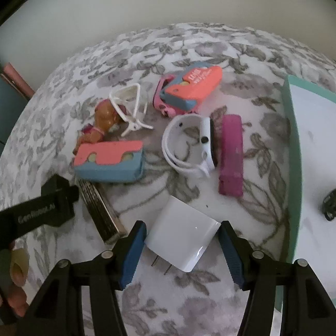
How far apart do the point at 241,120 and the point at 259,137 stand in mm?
24

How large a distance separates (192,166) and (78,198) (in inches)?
5.48

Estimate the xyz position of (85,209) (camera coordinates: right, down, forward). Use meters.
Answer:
(-0.096, 0.045, 0.160)

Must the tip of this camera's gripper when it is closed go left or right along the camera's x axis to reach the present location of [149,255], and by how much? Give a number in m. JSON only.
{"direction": "left", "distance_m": 0.029}

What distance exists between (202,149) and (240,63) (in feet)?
0.60

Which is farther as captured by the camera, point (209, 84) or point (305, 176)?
point (209, 84)

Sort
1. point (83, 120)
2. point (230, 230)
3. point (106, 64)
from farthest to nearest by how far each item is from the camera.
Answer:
1. point (106, 64)
2. point (83, 120)
3. point (230, 230)

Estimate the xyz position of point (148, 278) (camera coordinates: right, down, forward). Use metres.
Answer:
(-0.020, 0.098, 0.117)

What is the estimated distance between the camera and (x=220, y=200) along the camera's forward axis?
0.419 ft

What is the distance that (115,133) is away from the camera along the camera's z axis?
186mm

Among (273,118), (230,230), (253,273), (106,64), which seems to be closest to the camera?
(253,273)

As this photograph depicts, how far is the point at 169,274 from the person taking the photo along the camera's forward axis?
0.375ft

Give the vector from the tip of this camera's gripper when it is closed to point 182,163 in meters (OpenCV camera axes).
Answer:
(0.000, -0.052, 0.003)

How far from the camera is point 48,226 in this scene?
0.551 feet

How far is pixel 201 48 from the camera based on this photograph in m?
0.22

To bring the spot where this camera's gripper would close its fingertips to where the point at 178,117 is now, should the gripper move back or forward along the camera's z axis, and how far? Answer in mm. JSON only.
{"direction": "forward", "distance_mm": 22}

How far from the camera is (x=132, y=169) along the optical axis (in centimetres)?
13.7

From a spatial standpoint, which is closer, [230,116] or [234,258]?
[234,258]

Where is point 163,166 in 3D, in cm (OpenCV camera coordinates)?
(-0.4, -0.2, 15.4)

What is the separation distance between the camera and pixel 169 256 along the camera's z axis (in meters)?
0.10

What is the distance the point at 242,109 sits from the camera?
15.6cm

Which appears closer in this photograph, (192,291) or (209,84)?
(192,291)

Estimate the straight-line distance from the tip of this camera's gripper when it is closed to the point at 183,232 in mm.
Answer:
29

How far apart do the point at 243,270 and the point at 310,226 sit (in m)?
0.10

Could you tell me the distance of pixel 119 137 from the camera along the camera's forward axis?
18.3cm

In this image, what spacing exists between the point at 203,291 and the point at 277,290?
2.60 inches

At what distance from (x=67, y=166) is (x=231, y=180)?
0.21m
